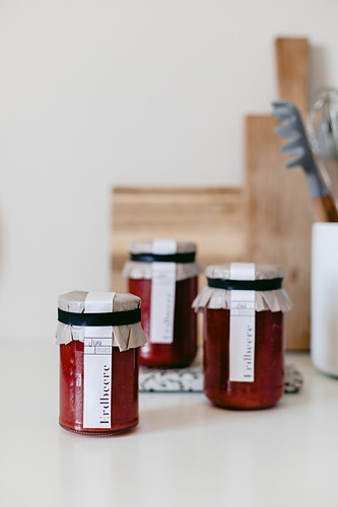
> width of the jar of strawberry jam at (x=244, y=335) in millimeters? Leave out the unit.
71
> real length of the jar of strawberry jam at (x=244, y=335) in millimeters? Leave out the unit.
131
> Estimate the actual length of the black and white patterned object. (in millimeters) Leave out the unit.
158
